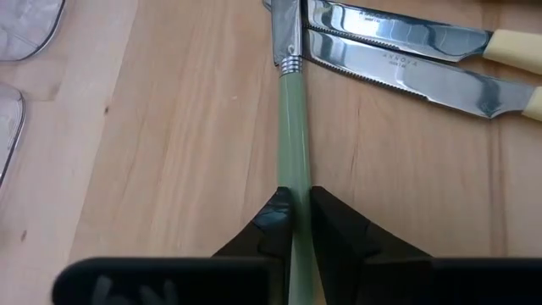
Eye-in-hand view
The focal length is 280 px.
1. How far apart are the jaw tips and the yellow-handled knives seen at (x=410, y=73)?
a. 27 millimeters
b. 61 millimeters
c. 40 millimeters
b
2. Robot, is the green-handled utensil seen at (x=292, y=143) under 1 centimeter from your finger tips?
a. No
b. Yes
a
